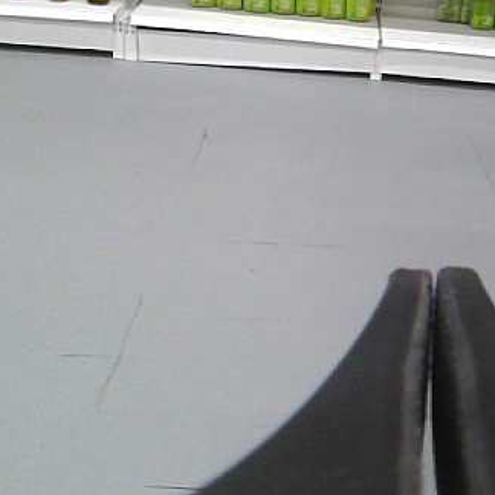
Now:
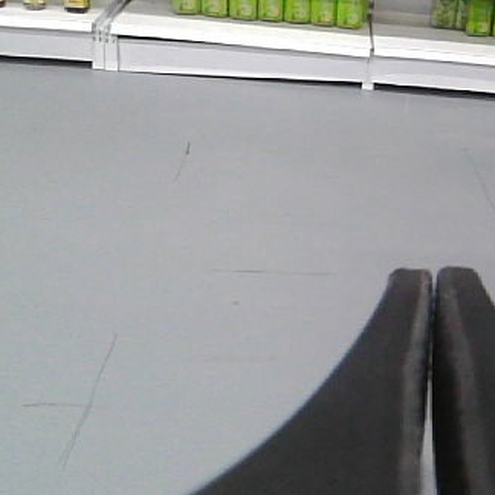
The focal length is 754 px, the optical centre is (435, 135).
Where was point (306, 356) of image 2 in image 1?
[318, 318]
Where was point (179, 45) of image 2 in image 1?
[195, 35]
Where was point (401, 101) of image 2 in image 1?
[408, 91]
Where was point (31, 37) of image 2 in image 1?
[54, 27]
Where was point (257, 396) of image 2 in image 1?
[273, 352]
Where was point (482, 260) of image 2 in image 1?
[482, 236]
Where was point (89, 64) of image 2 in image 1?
[110, 54]
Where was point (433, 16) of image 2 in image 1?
[439, 9]
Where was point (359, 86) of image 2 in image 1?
[368, 76]
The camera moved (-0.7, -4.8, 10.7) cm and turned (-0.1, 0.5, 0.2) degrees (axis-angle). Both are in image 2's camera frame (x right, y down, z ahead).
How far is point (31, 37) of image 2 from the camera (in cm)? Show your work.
Same point in image 1: (54, 27)
Lens distortion: small
With the camera's turn undone = (54, 27) rotated by (0.1, -0.5, -0.2) degrees = (45, 27)
Disparity in x = 45 - 31 = 14 px
Pixels from centre = 45 - 435 = -390 px
Depth = (focal length * move right - pixels from centre * move ahead) / disparity = (754 * (-0.7) - (-390) * 10.7) / 14 = (-527.8 - (-4173)) / 14 = 3645.2 / 14 = 260.4 cm
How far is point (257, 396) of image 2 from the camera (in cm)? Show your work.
Same point in image 1: (273, 352)
Lens distortion: small
With the camera's turn undone = (273, 352) rotated by (0.1, -0.5, -0.2) degrees = (267, 352)
Disparity in y = 352 - 396 = -44 px
Pixels from centre = 352 - 135 = 217 px
Depth = (focal length * move down - pixels from centre * move ahead) / disparity = (754 * (-4.8) - 217 * 10.7) / (-44) = (-3619.2 - 2321.9) / (-44) = -5941.1 / (-44) = 135.0 cm
